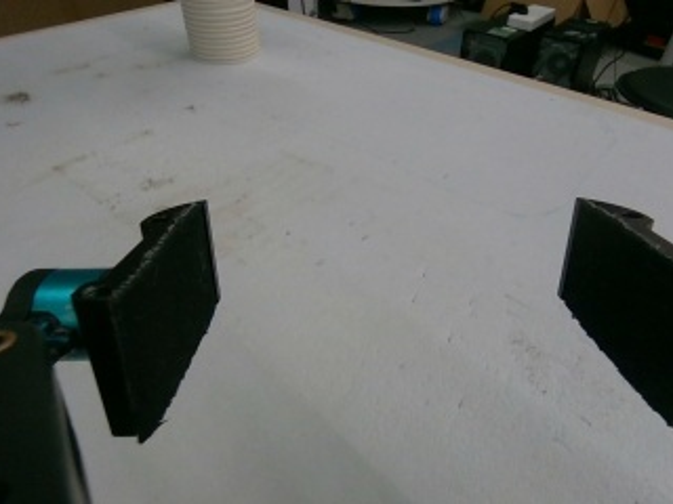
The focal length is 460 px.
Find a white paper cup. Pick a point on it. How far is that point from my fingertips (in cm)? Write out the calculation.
Where the fingertips would meet: at (389, 278), depth ≈ 11.2 cm
White paper cup: at (236, 43), depth ≈ 46.0 cm
Ahead = object depth − fingertip depth = 46.0 − 11.2 = 34.8 cm
Right of the fingertips ≈ -12.6 cm
Down from the fingertips ≈ -21.8 cm
Straight-line distance = √(ahead² + right² + down²) = √(34.8² + (-12.6)² + (-21.8)²) = 43.0 cm
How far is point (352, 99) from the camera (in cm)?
40.3
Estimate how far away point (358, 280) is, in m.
0.238
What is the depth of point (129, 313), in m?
0.071
